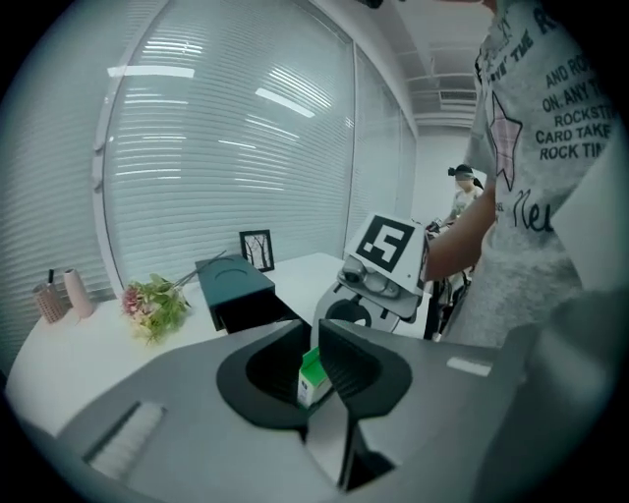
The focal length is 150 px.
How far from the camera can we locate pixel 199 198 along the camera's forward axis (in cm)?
38.4

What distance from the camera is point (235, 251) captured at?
51.4 cm

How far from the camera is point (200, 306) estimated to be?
311 millimetres

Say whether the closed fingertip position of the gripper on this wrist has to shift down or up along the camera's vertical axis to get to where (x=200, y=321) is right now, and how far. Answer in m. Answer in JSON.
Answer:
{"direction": "down", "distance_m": 0.110}

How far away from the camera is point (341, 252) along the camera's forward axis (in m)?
1.031

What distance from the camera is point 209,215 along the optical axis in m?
0.422

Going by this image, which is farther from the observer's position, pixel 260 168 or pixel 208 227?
pixel 260 168

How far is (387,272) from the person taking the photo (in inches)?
5.46

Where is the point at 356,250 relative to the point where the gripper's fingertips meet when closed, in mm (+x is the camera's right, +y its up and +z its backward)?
(44, 52, -62)

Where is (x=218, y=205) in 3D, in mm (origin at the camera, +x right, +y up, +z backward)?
(-313, 144, -434)

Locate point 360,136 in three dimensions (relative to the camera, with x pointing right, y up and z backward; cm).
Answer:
(32.9, 78.3, -84.9)

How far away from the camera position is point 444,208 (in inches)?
87.18

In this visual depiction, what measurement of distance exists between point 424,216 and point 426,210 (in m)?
0.123

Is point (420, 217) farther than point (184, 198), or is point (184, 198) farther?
point (420, 217)

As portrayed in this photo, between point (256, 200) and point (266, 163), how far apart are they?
152 millimetres

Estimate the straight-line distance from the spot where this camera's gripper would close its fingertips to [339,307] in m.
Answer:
0.090

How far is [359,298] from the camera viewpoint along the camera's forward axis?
0.591ft

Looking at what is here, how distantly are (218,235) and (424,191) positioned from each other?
3.343m

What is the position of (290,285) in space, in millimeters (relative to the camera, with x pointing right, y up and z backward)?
(-74, -123, -484)

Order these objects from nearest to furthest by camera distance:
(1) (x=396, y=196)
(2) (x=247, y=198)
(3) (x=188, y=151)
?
(3) (x=188, y=151) → (2) (x=247, y=198) → (1) (x=396, y=196)

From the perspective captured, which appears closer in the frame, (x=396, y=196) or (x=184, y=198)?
(x=184, y=198)

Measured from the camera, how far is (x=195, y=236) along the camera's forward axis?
0.403m

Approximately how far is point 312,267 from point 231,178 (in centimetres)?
46.6

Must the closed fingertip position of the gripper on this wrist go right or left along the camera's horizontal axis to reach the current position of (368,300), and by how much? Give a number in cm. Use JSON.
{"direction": "right", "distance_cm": 5.8}

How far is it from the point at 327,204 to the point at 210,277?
0.672 metres

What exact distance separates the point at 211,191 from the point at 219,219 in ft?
0.322

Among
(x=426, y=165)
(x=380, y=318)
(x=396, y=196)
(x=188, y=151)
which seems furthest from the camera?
(x=426, y=165)
